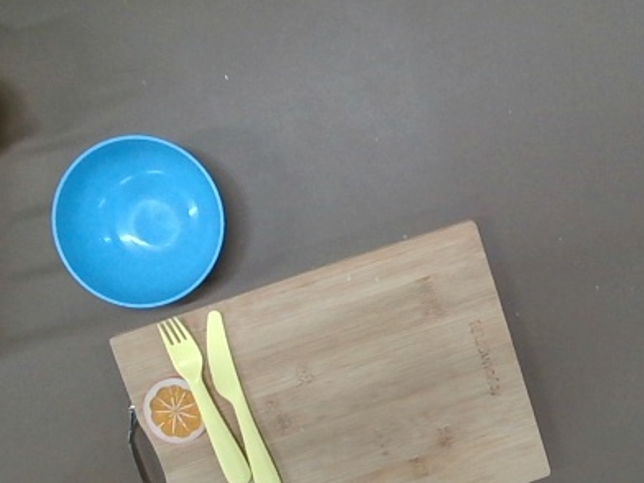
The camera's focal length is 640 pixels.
Camera distance of the orange at (173, 416)?
(A) 33 centimeters
(B) 54 centimeters
(B)
To pick up the orange at (173, 416), how wide is it across?
(A) 21 centimeters
(B) 8 centimeters
(C) 13 centimeters
(D) 5 centimeters
(D)
Could you tell me how far apart the cutting board at (378, 365) and the orange at (173, 416) really are?
(A) 8 centimeters
(B) 18 centimeters
(B)
